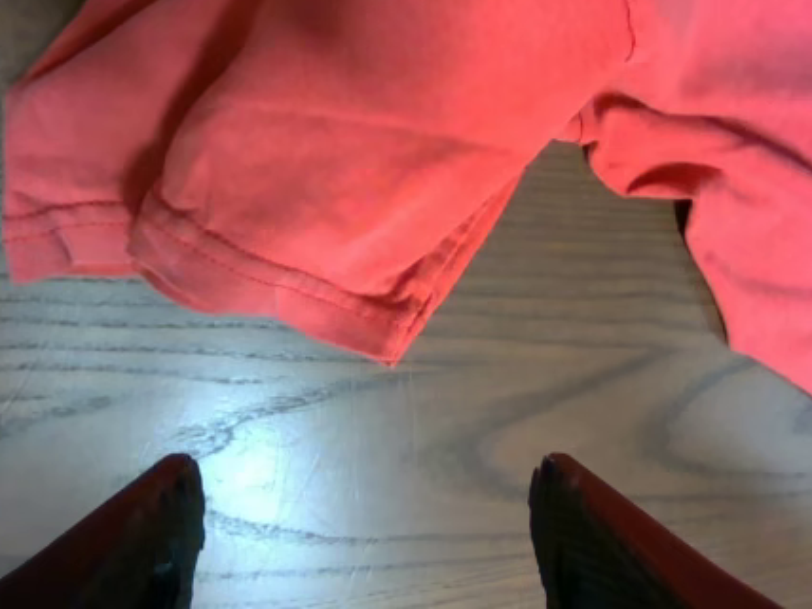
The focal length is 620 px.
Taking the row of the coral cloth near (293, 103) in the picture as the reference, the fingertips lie below it.
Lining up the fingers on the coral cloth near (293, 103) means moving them 1.9 centimeters left and 4.1 centimeters up.
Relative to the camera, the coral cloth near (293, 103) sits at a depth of 15.9 centimeters.
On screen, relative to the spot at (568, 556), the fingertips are higher.
